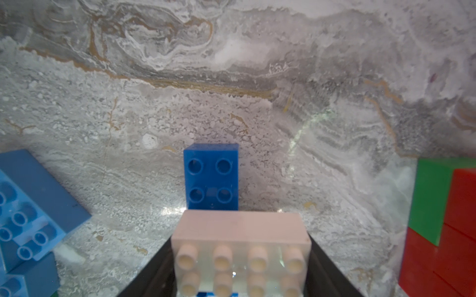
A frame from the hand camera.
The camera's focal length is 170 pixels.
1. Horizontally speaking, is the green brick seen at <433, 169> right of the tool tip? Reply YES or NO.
YES
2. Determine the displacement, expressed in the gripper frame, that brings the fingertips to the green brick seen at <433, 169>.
12.1 cm right, 2.9 cm up and 2.5 cm forward
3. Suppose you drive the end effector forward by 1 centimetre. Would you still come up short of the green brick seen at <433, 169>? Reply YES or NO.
YES
